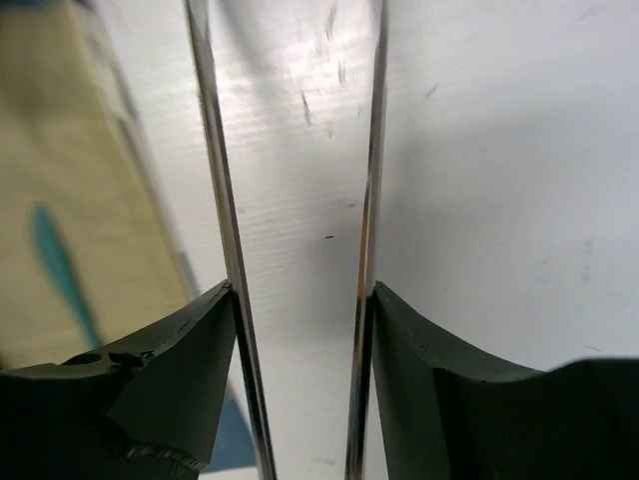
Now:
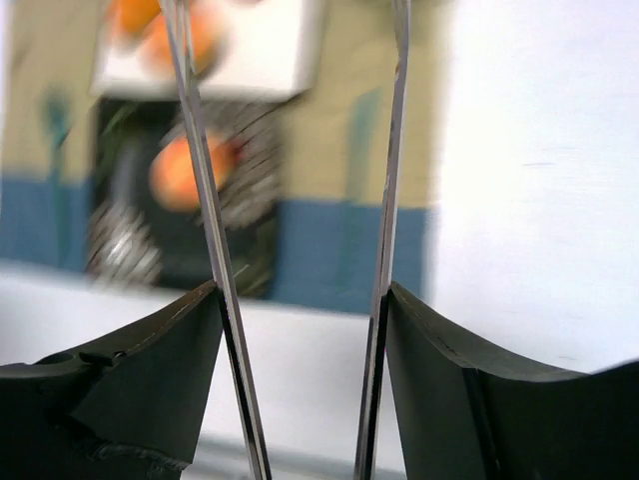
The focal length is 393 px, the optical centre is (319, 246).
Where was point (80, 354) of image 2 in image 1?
on the gripper
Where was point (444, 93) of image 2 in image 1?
[168, 165]
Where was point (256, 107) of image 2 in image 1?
out of view
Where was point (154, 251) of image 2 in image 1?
out of view
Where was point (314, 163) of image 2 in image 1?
[40, 317]
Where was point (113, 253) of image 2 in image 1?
out of view
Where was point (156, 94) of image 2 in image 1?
out of view
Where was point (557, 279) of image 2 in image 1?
hidden
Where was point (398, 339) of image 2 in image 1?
on the gripper
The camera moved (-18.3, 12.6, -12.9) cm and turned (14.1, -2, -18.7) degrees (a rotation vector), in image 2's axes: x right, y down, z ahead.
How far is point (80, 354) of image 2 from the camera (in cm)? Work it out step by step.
In image 1: it moves with the camera, so can't triangulate
Estimated depth ≈ 7.9 cm
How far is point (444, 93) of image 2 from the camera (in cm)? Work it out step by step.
In image 1: (168, 165)
Lens distortion: small
Corrected for the turn = (168, 165) rotated by (-14.1, 2, 18.7) degrees = (205, 222)
Disparity in x = 205 - 444 = -239 px
Pixels from centre = 205 - 319 = -114 px
Depth = (focal length * move right - pixels from centre * move ahead) / disparity = (393 * (-18.3) - (-114) * (-12.9)) / (-239) = (-7191.9 - 1470.6) / (-239) = -8662.5 / (-239) = 36.2 cm
